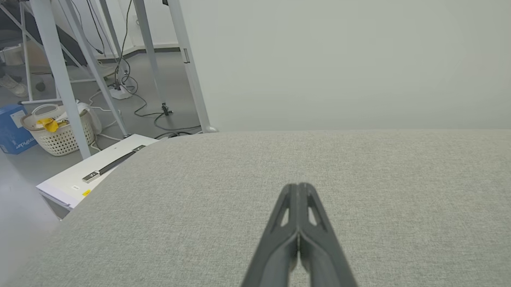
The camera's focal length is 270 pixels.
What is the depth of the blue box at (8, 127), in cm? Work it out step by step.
Actual size ≈ 22.0 cm
Endpoints: (1, 107), (18, 153)
Size in pixels = √((18 - 1)² + (153 - 107)²) = 49 px
Depth = focal length × actual size / size in pixels = 270 × 22.0 / 49 = 121.2 cm
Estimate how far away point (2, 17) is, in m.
1.829
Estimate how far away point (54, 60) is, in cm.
81.9
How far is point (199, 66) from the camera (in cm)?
53.7
